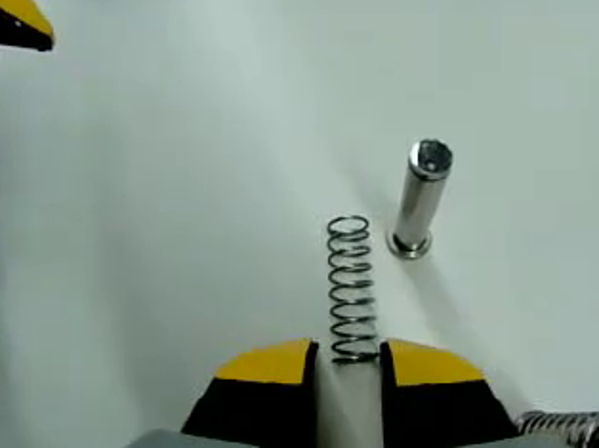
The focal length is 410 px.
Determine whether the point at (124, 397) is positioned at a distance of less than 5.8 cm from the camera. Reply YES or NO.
NO
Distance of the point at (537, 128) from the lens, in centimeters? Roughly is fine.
16
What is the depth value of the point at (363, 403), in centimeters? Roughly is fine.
13
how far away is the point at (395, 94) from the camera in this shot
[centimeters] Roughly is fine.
18
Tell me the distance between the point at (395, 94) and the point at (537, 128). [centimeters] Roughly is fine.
7
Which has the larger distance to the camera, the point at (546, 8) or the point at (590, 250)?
point at (546, 8)
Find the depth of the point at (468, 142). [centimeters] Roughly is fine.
16
